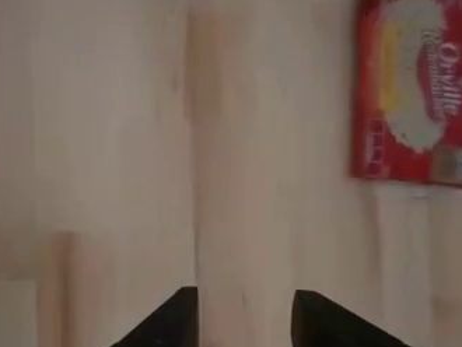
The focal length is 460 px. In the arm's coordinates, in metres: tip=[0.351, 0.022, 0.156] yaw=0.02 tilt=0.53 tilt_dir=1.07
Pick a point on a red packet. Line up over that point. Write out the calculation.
Red packet: at (415, 101)
Where the gripper would land: (151, 293)
Error right in the image ≈ 0.185 m
Error up in the image ≈ 0.134 m
Image right, in the arm's axes = (cos(yaw), sin(yaw)) = (cos(0.02), sin(0.02)) = (1.000, 0.020)
Image up, in the arm's axes = (-sin(yaw), cos(yaw)) = (-0.020, 1.000)
Move = error right × image right + error up × image up = 0.185 × (1.000, 0.020) + 0.134 × (-0.020, 1.000) = (0.182, 0.138) m
Goal = tip + move = (0.351, 0.022) + (0.182, 0.138) = (0.533, 0.160) m
Distance to move = √(0.182² + 0.138²) = 0.228 m
Lined up before the move (within 0.02 m)? 0.228 ≥ 0.02, so no
